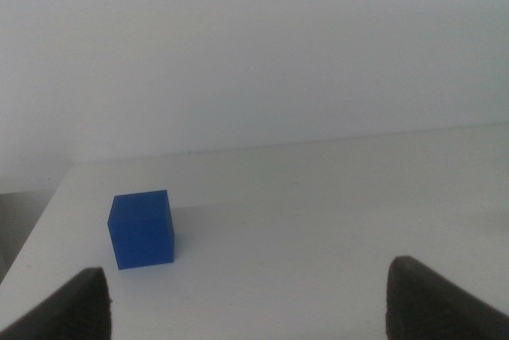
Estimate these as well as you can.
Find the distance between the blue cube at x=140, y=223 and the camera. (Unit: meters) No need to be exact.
0.40

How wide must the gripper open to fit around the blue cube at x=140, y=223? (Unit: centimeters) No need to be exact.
5

